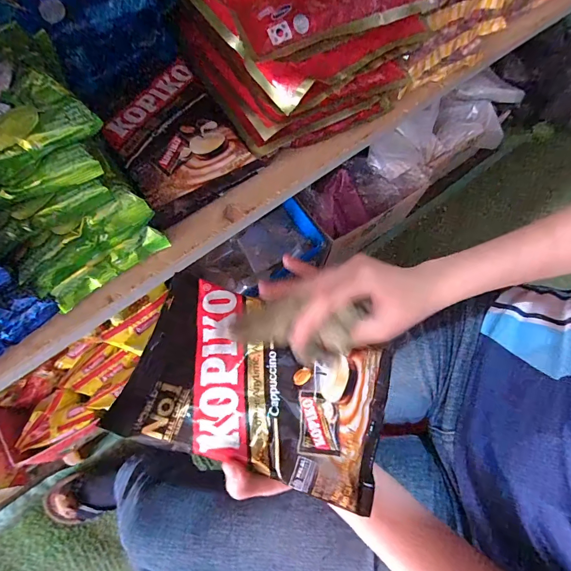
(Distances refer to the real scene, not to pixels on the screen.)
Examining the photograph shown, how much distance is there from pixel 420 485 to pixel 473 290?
194mm

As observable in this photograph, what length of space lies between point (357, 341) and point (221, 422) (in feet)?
0.411

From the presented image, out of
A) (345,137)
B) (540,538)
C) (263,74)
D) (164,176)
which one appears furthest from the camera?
(345,137)

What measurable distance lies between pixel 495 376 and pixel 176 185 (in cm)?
36.1

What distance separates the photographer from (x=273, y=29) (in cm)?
30.4

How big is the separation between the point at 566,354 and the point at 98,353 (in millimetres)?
663

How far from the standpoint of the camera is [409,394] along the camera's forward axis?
385 millimetres

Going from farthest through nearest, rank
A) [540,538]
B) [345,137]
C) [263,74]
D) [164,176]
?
[345,137] → [164,176] → [263,74] → [540,538]

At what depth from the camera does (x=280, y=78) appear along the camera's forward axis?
33.9 centimetres

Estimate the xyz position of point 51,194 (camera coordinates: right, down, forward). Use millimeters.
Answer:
(-203, -78, 319)

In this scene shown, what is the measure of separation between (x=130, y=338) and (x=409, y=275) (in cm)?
43.3

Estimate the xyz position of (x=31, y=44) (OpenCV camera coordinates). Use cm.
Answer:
(-26.4, -25.0, 38.3)

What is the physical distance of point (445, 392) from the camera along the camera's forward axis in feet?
1.191

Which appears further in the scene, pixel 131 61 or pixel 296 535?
pixel 131 61

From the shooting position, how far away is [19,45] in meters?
0.377

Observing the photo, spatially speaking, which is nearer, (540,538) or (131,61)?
(540,538)

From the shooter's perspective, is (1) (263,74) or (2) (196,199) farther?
(2) (196,199)

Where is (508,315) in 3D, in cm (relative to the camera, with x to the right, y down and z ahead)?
(21.5, 2.9, 35.7)

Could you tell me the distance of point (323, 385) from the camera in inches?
11.78

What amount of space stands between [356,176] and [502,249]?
20.63 inches

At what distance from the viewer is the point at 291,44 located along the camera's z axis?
308 millimetres

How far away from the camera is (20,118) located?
30.0 cm

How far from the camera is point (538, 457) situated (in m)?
0.271
